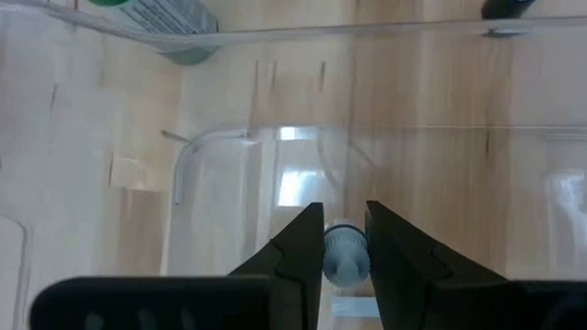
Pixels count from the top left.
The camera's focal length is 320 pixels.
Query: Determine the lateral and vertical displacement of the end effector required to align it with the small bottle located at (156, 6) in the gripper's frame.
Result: left: 79 mm, up: 72 mm
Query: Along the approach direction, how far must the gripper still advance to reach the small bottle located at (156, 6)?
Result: 53 mm
